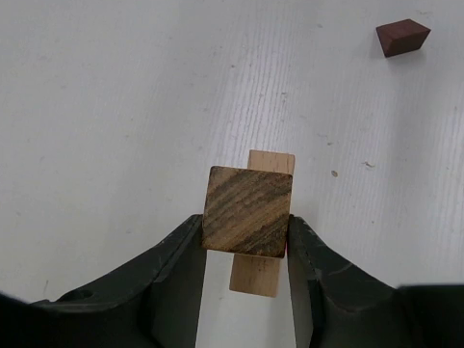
1. Is the reddish-brown block at (x=402, y=38) too wide for the fingers, given they open to 4 cm?
A. Yes
B. No
B. No
2. Pick the reddish-brown block at (x=402, y=38) as your reference: is the striped block at (x=247, y=223) to the left or to the right in the frame?
A. left
B. right
A. left
3. Judging by depth from the camera, is the striped block at (x=247, y=223) farther or closer than the reddish-brown block at (x=402, y=38)?
A. farther
B. closer
B. closer
4. Up or down in the image: which way must the striped block at (x=247, y=223) move to reach the reddish-brown block at (x=402, y=38)?
A. up
B. down
A. up
